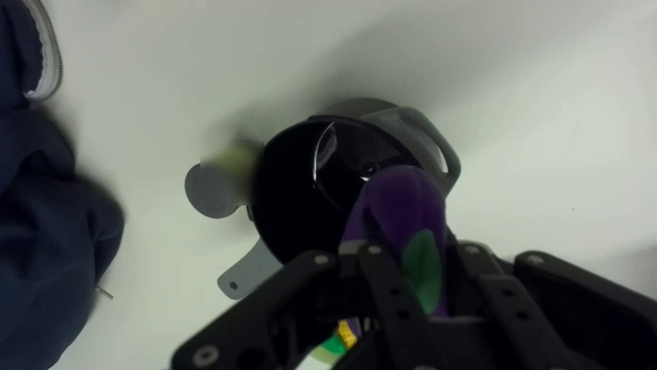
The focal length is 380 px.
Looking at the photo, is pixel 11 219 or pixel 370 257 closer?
pixel 370 257

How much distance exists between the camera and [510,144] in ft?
0.84

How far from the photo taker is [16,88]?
0.33 m

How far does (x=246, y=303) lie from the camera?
100 mm

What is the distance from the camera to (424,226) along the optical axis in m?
0.15

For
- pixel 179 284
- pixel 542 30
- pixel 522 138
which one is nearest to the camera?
pixel 542 30

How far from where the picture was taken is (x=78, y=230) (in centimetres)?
34.4

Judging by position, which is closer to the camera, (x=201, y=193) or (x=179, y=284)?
(x=201, y=193)

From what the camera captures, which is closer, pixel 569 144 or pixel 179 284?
pixel 569 144

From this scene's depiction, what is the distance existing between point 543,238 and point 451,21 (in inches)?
6.57

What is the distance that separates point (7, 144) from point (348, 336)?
0.32m

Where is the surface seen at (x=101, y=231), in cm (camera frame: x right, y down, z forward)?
(-21.7, 4.3, 35.9)

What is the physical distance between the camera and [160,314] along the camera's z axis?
16.35 inches

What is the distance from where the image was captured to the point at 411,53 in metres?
0.25

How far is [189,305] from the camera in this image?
39.9cm

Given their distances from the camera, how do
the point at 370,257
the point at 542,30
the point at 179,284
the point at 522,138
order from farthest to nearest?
the point at 179,284
the point at 522,138
the point at 542,30
the point at 370,257

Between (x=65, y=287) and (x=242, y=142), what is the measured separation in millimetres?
233

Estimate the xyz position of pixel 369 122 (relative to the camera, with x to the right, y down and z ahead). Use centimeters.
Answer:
(2.0, -3.2, 18.9)

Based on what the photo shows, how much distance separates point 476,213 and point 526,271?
0.17 m

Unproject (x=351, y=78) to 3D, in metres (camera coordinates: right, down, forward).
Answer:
(0.016, -0.077, 0.268)

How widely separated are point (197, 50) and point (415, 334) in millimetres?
279

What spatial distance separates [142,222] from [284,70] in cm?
21.5

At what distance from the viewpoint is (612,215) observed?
0.26m
